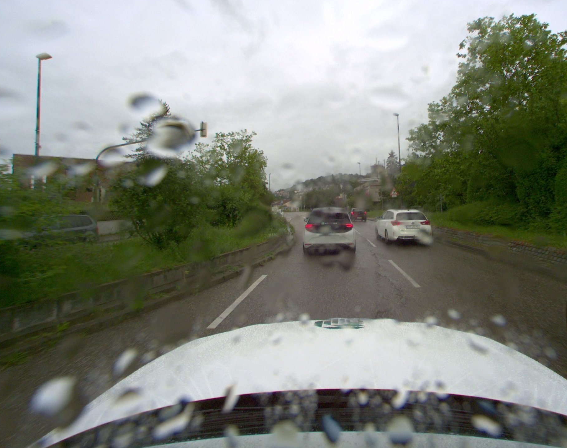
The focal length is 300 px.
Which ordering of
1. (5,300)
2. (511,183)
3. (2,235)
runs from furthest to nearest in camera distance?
(511,183) → (5,300) → (2,235)

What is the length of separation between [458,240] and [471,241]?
0.94 metres

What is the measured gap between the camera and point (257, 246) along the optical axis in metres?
9.40

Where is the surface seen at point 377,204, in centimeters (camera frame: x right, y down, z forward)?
(2139, -441, 6516)

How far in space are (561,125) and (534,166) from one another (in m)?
1.51

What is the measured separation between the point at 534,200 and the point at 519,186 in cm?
92

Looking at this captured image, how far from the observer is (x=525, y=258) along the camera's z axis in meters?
7.03

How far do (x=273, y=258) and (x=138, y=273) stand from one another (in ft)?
13.8

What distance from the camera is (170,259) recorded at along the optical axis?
21.5ft

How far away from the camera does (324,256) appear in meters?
9.23

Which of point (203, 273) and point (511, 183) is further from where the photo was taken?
point (511, 183)

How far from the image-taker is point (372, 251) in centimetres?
1099

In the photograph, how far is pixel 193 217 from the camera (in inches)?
292

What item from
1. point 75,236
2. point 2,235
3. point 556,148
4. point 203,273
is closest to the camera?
point 2,235

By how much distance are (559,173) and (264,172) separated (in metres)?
63.4

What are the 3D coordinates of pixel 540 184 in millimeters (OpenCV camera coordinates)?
(8909, -1331, 9059)

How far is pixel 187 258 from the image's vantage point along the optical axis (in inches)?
263

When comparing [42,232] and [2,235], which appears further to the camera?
[42,232]

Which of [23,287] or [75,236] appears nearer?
[23,287]

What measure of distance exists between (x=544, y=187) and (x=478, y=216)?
3.94 metres

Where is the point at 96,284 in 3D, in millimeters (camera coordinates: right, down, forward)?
(-2619, 842, 4915)

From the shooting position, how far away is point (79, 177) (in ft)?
19.5

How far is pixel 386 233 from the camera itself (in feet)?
39.5
